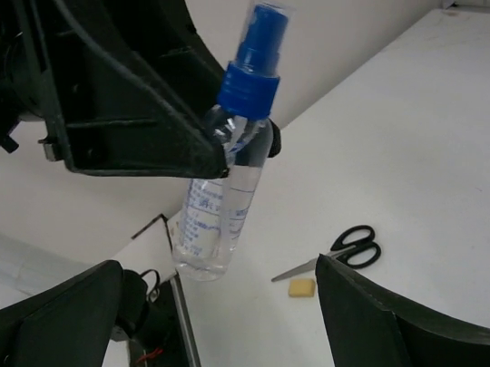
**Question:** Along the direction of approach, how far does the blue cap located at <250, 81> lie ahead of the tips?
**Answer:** 4.4cm in the pointing direction.

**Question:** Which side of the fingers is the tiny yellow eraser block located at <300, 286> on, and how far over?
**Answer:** 9.8cm to the right to line up with the tiny yellow eraser block located at <300, 286>.

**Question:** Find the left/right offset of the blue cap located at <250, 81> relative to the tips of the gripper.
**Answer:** Roughly 1.3cm to the right.

